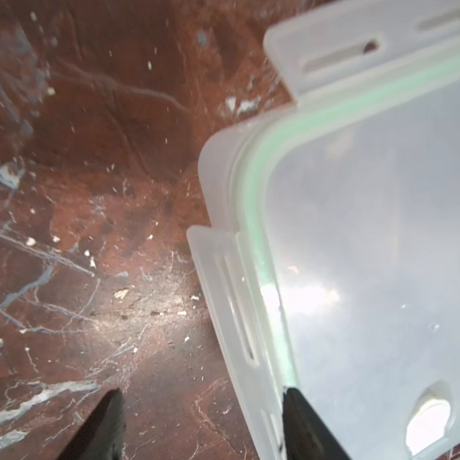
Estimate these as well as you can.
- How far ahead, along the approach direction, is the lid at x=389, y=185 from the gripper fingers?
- 4.0 cm
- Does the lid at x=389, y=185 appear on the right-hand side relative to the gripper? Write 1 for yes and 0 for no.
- 1
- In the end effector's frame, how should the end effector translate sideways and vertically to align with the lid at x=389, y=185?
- right 6.5 cm, up 5.3 cm
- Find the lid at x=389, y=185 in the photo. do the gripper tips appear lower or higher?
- lower
